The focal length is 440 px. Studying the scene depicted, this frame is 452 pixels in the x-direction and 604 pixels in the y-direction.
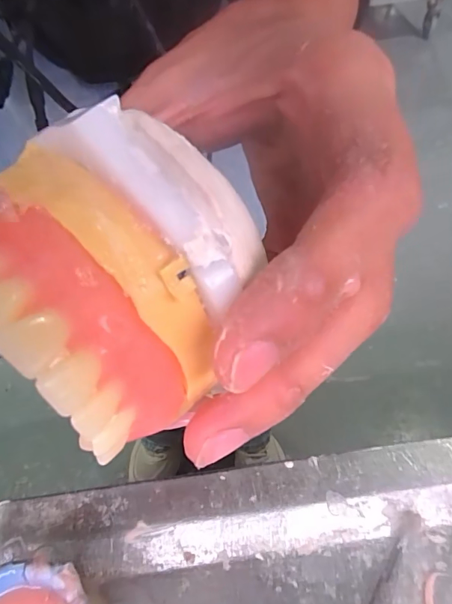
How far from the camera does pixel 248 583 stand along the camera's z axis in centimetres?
15.1

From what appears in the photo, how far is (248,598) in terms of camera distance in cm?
14.8

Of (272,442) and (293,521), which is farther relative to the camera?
(272,442)

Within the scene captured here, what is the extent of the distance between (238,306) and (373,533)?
0.137 m

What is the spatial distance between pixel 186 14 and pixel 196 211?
40.7 centimetres

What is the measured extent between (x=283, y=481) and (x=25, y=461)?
0.974 metres

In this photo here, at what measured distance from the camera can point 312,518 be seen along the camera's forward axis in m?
0.162

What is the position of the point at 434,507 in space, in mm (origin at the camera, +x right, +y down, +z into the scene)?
(83, 83, 164)

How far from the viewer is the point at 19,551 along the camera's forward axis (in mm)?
157

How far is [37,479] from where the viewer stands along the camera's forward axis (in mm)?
936

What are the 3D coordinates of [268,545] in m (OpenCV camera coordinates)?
(0.017, 0.097, 0.158)

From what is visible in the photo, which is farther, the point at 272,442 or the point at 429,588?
the point at 272,442

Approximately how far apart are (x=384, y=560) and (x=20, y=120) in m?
0.545

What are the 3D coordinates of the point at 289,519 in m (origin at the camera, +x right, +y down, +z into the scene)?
(0.026, 0.088, 0.162)

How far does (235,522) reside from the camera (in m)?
0.161

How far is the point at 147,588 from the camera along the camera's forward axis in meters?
0.152

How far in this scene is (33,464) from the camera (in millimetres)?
950

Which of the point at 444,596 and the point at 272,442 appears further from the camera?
the point at 272,442

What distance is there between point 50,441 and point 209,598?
3.129ft

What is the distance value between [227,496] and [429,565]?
8.1 cm

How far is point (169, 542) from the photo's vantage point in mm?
159
